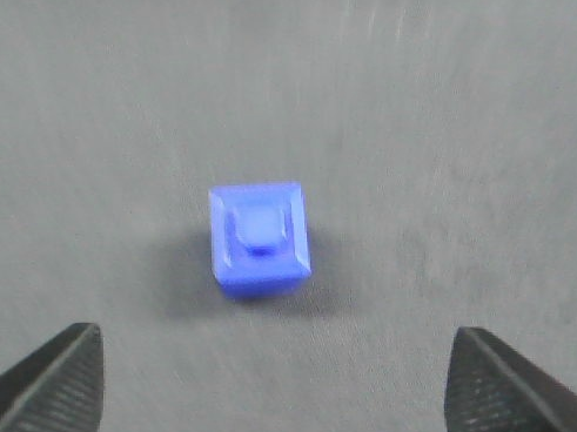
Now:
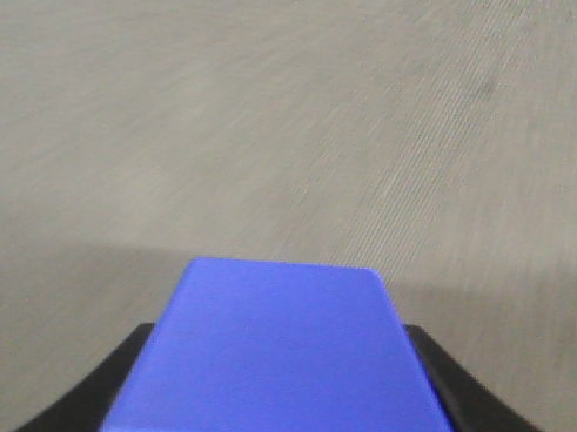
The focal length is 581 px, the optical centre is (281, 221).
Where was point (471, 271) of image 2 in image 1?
[350, 246]
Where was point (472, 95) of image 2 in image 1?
[327, 134]
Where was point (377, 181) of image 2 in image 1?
hidden
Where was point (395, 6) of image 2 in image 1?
[268, 88]
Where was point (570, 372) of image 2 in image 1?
[430, 304]
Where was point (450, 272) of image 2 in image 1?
[337, 249]
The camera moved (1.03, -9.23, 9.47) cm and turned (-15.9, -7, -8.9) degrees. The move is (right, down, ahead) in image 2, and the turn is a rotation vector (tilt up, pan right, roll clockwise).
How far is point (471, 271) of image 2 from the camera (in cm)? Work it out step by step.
In image 1: (350, 246)
Lens distortion: small
Without the rotation = (350, 246) rotated by (15.9, 7, 8.9) degrees = (434, 98)
Disparity in y = 98 - 271 = -173 px
Pixels from centre = 98 - 221 = -123 px
Depth = (focal length × move down - pixels from centre × move ahead) / disparity = (581 × (-9.23) - (-123) × 9.47) / (-173) = (-5362.63 - (-1164.81)) / (-173) = -4197.82 / (-173) = 24.3 cm
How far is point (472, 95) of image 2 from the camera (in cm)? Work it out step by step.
In image 1: (327, 134)
Lens distortion: small
Without the rotation = (327, 134) rotated by (15.9, 7, 8.9) degrees = (435, -31)
Disparity in y = -31 - 95 = -126 px
Pixels from centre = -31 - 221 = -252 px
Depth = (focal length × move down - pixels from centre × move ahead) / disparity = (581 × (-9.23) - (-252) × 9.47) / (-126) = (-5362.63 - (-2386.44)) / (-126) = -2976.19 / (-126) = 23.6 cm
